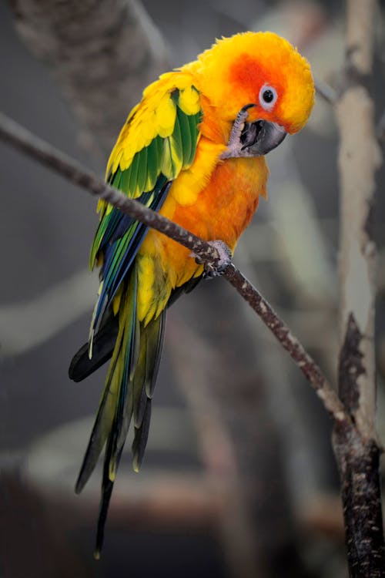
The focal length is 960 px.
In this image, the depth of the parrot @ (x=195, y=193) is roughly 493 mm.
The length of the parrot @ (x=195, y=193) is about 280 mm.
